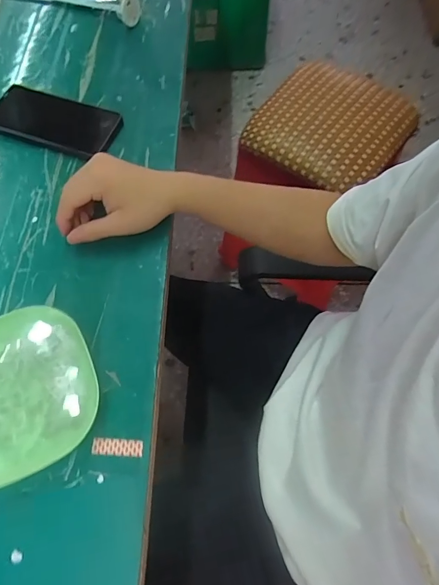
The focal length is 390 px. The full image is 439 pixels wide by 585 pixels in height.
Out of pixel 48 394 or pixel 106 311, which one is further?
pixel 106 311

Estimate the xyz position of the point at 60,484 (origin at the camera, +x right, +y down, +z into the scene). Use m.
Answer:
(-0.135, 0.163, 0.327)

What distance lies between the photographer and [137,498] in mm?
324

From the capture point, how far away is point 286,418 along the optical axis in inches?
18.89

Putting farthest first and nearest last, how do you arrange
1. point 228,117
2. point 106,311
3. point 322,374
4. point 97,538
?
point 228,117, point 322,374, point 106,311, point 97,538

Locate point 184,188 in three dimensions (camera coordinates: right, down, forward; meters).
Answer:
(-0.038, -0.112, 0.417)

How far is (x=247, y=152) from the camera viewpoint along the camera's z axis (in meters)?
0.83

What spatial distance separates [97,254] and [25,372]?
139 mm

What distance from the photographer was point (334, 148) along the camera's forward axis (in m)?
0.75

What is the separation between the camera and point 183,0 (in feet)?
1.99

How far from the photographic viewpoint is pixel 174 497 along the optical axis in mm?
618

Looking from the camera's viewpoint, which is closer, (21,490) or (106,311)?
(21,490)

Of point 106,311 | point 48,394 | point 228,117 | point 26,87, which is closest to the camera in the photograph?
point 48,394

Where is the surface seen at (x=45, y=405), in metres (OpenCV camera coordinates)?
(-0.157, 0.102, 0.348)

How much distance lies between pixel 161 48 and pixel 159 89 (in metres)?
0.09

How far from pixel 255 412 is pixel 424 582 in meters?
0.43

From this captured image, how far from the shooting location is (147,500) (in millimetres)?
323

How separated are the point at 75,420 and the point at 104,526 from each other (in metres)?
0.09

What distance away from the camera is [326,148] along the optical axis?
2.463ft

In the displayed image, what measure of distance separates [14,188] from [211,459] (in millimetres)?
504

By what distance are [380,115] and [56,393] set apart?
0.78 m

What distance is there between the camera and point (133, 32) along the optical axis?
1.909 ft

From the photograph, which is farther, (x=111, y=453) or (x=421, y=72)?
(x=421, y=72)
